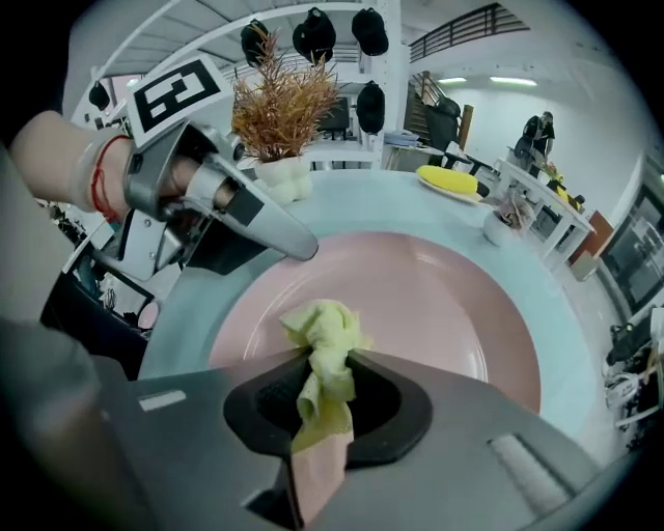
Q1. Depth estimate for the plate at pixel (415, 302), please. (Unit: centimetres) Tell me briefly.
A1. Roughly 13.5 cm.

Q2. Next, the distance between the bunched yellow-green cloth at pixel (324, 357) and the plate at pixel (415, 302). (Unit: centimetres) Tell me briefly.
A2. Around 9.9 cm.

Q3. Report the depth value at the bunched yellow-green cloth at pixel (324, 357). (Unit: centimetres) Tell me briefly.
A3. 8.4 cm or so.

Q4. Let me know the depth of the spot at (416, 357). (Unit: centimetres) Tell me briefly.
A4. 10.7 cm from the camera.

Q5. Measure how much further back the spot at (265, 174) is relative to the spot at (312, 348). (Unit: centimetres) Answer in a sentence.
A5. It's 13.0 cm farther away.

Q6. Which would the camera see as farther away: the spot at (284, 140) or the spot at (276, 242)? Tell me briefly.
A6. The spot at (284, 140).

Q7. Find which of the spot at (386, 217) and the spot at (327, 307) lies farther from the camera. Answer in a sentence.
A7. The spot at (386, 217) is the farther one.

